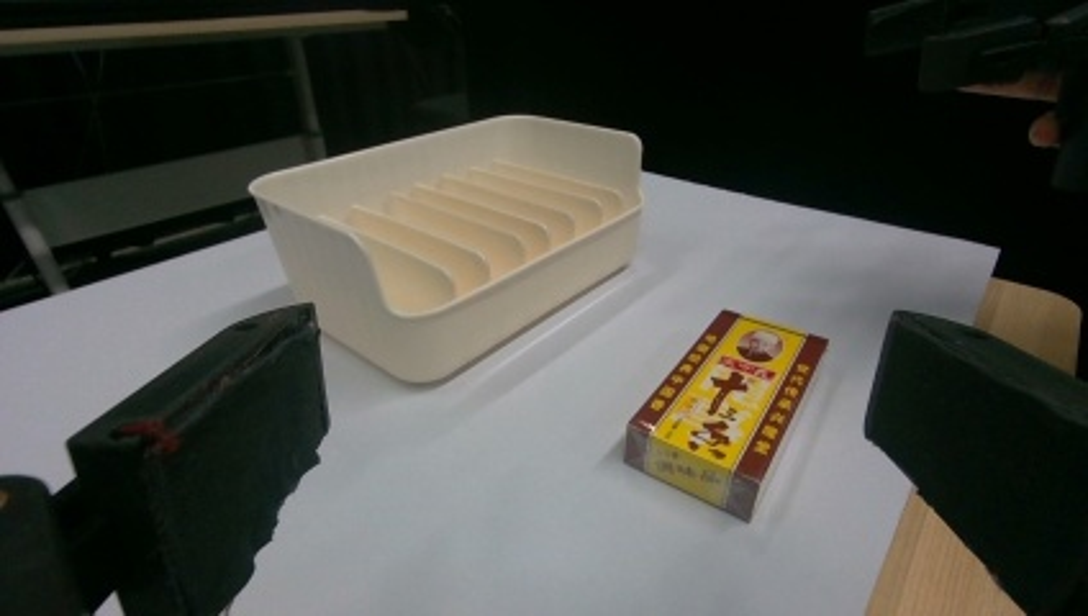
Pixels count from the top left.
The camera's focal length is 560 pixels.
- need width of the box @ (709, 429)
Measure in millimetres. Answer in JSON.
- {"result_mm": 56}
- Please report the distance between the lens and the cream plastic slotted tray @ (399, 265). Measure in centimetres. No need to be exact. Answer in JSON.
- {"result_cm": 31}
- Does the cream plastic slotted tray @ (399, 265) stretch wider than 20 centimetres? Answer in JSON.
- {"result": true}
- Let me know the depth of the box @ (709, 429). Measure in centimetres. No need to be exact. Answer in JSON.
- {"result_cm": 24}
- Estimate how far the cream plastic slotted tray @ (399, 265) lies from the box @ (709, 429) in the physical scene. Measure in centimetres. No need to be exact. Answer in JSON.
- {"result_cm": 18}
